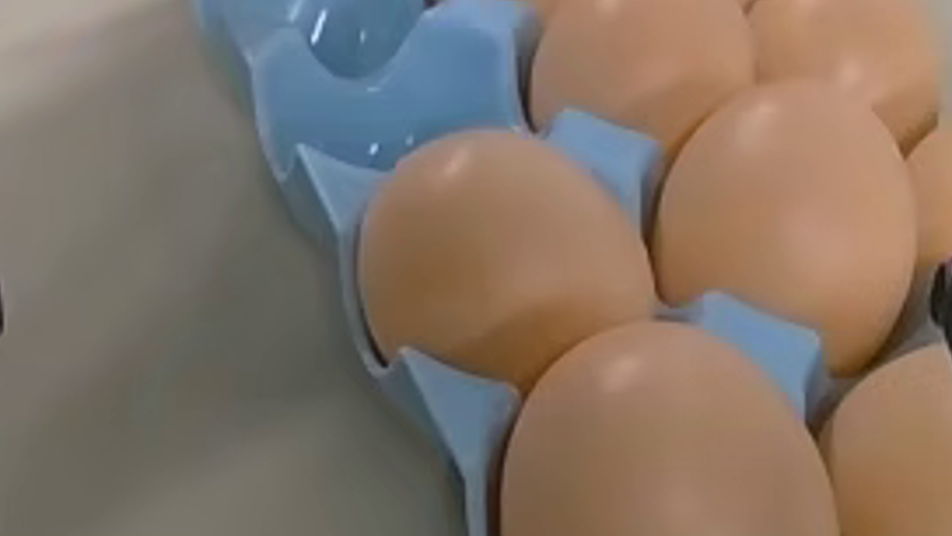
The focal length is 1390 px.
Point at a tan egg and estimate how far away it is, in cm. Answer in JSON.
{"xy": [785, 208], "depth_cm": 22.2}
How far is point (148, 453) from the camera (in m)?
0.208
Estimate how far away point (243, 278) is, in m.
0.243
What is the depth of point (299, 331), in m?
0.236
